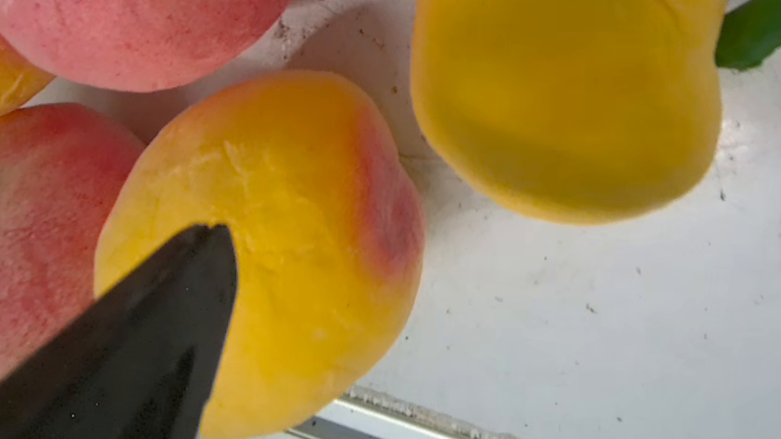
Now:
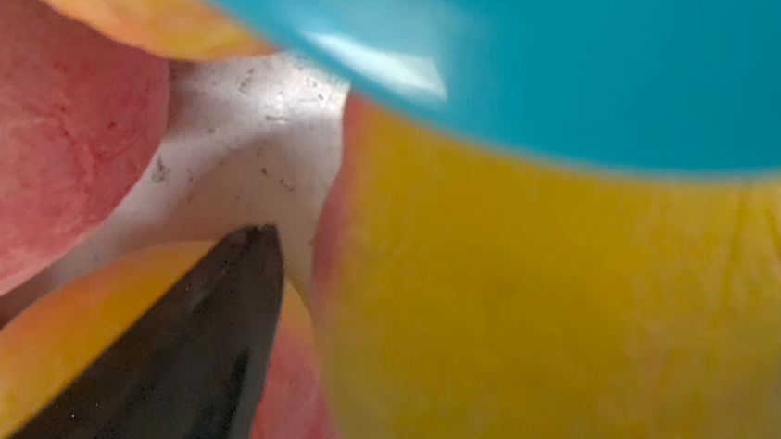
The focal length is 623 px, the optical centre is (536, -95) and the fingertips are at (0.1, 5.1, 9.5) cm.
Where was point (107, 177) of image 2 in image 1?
[266, 3]
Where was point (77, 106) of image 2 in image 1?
out of view
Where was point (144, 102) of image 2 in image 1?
out of view
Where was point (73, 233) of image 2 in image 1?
[242, 38]
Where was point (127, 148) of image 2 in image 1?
out of view
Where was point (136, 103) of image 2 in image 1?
out of view
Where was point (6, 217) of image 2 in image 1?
[209, 12]
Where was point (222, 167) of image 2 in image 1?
[329, 28]
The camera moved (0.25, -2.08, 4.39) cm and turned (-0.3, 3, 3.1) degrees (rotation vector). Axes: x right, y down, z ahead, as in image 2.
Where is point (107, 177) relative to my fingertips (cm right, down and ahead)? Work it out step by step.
Match in image 1: (266, 3)
Lens distortion: small
With the camera's turn undone = (266, 3) rotated by (0.3, -3, -3.1) degrees = (232, 18)
Parallax in y = 18 - 177 = -159 px
Pixels from centre = 18 - (-95) = 113 px
Depth = (focal length * move down - pixels from centre * move ahead) / parallax = (623 * (-2.08) - 113 * 4.39) / (-159) = (-1295.84 - 496.07) / (-159) = -1791.91 / (-159) = 11.3 cm
Right of the camera: about -7.8 cm
Down from the camera: about 4.6 cm
From the fingertips = (right, down, depth) - fingertips = (-7.8, 4.6, 11.3) - (0.1, 5.1, 9.5) = (-7.9, -0.5, 1.8) cm
Is that point where the fingertips would close? no
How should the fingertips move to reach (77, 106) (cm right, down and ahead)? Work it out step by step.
Match in image 1: out of view, so can't triangulate
Estimated depth: about 11.2 cm
Right of the camera: about -8.3 cm
Down from the camera: about 3.4 cm
From the fingertips = (right, down, depth) - fingertips = (-8.3, 3.4, 11.2) - (0.1, 5.1, 9.5) = (-8.4, -1.7, 1.7) cm
Is that point where the fingertips would close? no
